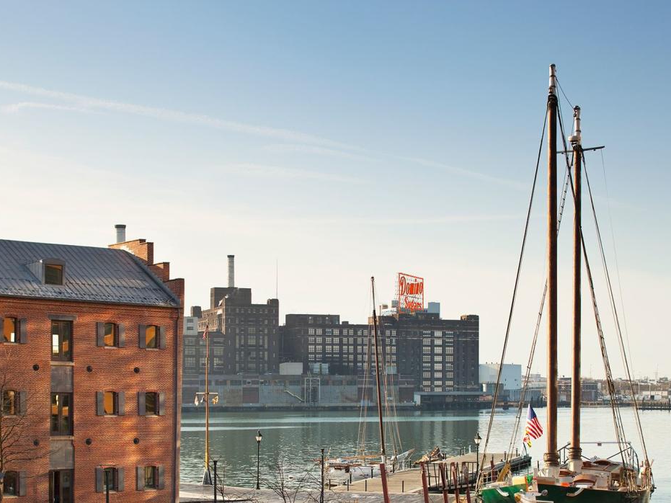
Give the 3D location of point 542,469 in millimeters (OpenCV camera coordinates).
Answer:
(8816, 9296, 44794)

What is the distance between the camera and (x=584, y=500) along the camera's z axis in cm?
4084

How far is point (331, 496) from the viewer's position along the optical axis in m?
68.4

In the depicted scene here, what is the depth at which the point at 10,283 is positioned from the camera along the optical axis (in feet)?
187

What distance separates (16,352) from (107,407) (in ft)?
20.9

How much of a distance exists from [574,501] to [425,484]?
19.0 ft

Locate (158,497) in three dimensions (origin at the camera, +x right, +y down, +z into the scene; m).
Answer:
(-10.22, 14.18, 60.14)

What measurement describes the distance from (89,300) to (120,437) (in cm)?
794

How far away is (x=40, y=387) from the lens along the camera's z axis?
5644 centimetres

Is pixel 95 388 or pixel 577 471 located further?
pixel 95 388

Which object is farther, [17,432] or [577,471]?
[17,432]

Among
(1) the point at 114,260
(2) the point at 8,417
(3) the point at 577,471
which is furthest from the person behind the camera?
(1) the point at 114,260

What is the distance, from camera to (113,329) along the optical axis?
5981cm

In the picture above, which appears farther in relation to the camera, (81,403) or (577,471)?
(81,403)

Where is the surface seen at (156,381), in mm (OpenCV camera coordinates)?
(-10535, 7637, 61255)

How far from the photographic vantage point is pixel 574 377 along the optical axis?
48.1m

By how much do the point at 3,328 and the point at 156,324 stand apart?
376 inches

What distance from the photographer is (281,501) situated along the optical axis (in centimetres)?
6208

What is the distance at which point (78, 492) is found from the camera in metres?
57.1

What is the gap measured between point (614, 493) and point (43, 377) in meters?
31.0

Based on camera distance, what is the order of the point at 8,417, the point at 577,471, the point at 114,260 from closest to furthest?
1. the point at 577,471
2. the point at 8,417
3. the point at 114,260

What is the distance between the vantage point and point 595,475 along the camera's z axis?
43.4m

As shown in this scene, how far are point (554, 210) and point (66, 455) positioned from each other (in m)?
29.4
